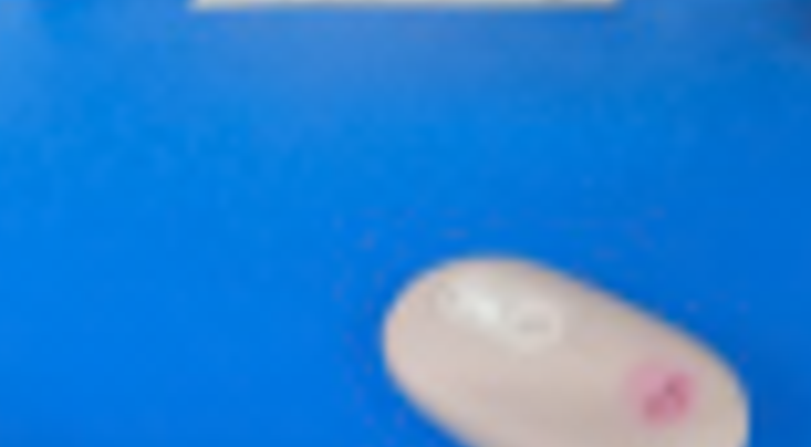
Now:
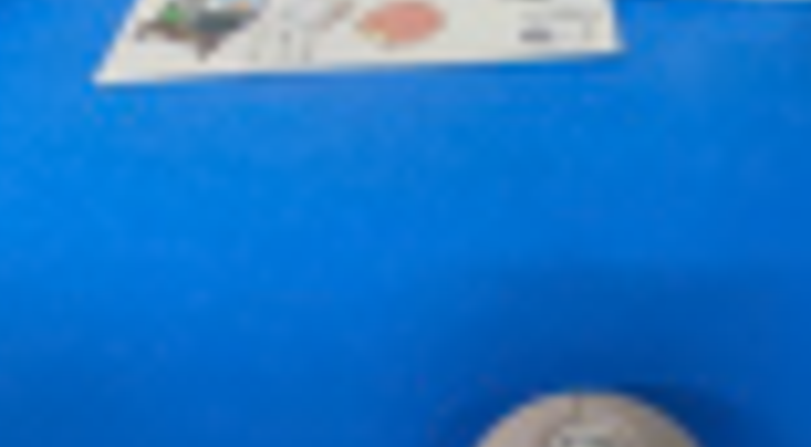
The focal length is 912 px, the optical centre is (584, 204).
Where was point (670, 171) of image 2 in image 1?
[660, 76]
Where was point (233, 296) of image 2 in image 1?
[326, 135]
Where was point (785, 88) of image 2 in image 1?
[746, 33]
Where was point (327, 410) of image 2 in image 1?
[406, 201]
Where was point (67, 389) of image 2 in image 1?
[185, 191]
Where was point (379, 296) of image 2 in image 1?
[443, 136]
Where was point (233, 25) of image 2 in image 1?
out of view
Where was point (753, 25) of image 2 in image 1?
out of view
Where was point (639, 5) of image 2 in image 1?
out of view
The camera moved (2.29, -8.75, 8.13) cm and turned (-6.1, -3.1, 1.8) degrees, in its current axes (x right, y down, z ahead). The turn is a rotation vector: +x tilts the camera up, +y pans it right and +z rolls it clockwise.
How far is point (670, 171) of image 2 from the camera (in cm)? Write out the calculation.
In image 1: (660, 76)
Lens distortion: small
Corrected for the turn = (660, 76) rotated by (6.1, 3.1, -1.8) degrees = (706, -29)
Disparity in y = -29 − 171 = -200 px
Pixels from centre = -29 − 204 = -233 px
Depth = (focal length × move down − pixels from centre × move ahead) / disparity = (912 × (-8.75) − (-233) × 8.13) / (-200) = (-7980 − (-1894.29)) / (-200) = -6085.71 / (-200) = 30.4 cm
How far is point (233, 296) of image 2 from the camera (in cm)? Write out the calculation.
In image 1: (326, 135)
Lens distortion: too large to triangulate
Depth by eye ≈ 25.8 cm
